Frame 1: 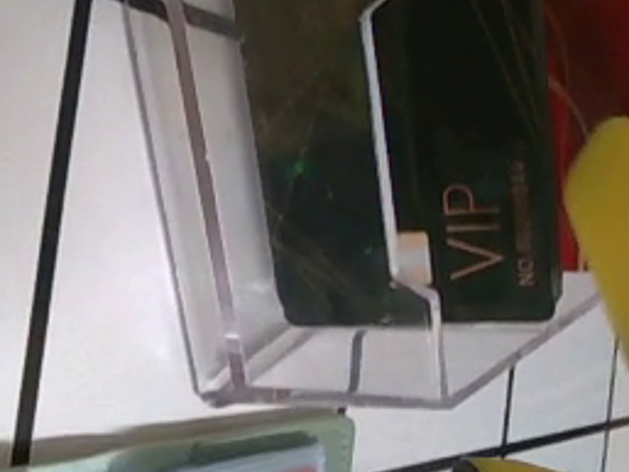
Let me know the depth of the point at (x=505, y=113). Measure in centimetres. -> Roughly 18 cm.
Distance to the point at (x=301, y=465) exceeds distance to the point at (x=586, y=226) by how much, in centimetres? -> Roughly 7 cm.
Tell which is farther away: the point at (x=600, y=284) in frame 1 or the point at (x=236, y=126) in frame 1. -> The point at (x=236, y=126) in frame 1.
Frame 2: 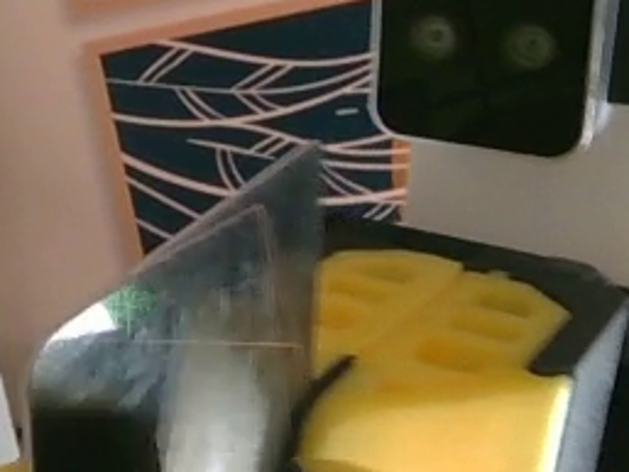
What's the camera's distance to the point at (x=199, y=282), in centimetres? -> Roughly 9 cm.
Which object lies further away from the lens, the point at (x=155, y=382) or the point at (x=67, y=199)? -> The point at (x=67, y=199).
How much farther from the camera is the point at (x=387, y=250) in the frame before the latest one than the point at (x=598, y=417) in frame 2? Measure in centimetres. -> 4 cm.
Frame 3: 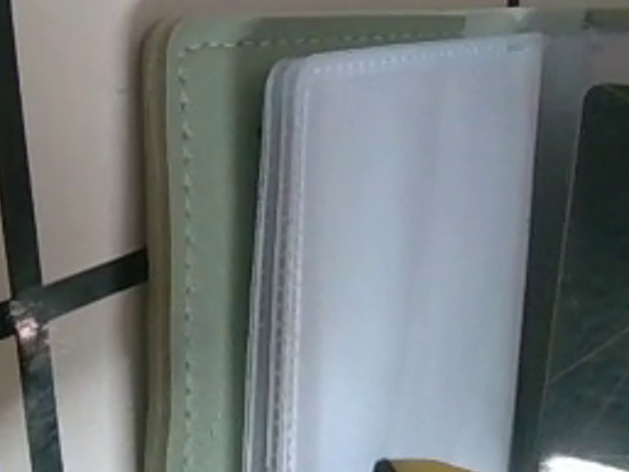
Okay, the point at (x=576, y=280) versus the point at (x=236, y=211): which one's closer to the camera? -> The point at (x=236, y=211).
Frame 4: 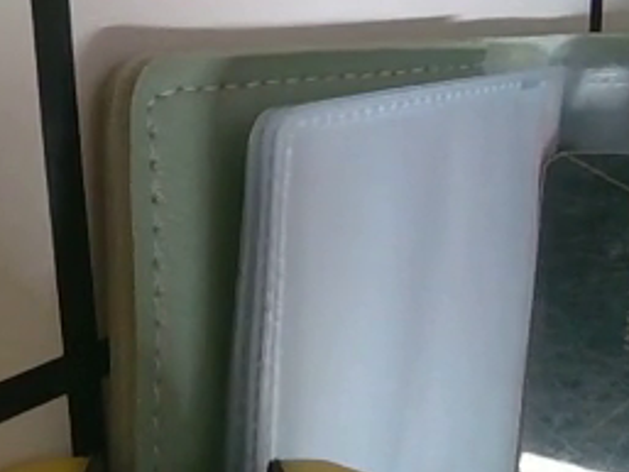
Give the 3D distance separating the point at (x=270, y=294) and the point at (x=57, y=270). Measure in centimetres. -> Roughly 2 cm.
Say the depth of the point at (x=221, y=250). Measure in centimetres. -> Roughly 10 cm.
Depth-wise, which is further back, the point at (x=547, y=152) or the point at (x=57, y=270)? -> The point at (x=547, y=152).
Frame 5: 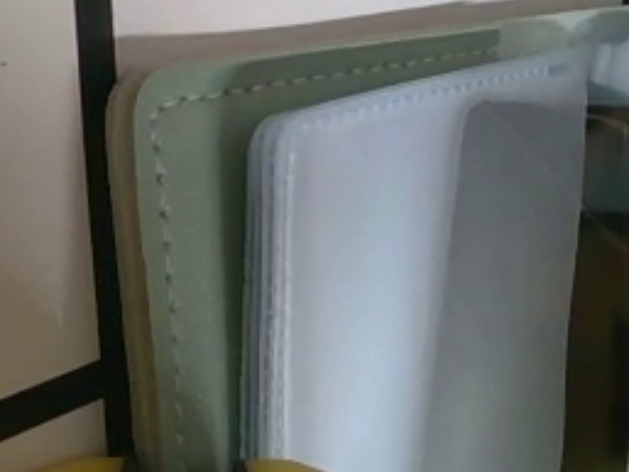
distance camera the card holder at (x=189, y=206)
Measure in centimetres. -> Roughly 9 cm.
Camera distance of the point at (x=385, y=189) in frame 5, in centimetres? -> Roughly 10 cm.
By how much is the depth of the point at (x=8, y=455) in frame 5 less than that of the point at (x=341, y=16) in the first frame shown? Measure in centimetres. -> 9 cm.
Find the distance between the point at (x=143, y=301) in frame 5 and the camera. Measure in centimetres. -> Roughly 9 cm.
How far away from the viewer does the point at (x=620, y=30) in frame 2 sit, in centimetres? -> Roughly 18 cm.
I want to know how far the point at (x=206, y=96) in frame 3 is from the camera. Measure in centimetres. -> Roughly 11 cm.
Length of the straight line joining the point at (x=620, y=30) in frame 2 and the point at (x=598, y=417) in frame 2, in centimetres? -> Roughly 7 cm.
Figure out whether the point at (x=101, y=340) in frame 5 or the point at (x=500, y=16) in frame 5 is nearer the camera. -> The point at (x=101, y=340) in frame 5.
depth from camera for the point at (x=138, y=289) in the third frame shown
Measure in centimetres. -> Roughly 11 cm.
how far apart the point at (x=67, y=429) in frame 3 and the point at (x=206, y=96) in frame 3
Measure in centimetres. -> Roughly 4 cm.
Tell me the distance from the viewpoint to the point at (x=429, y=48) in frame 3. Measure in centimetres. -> Roughly 13 cm.
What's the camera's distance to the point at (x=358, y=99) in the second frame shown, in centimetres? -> Roughly 72 cm.
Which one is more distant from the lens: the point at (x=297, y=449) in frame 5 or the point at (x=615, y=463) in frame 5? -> The point at (x=615, y=463) in frame 5.
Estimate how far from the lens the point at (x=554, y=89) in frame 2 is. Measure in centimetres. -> Roughly 18 cm.
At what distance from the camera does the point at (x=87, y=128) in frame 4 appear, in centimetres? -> Roughly 9 cm.
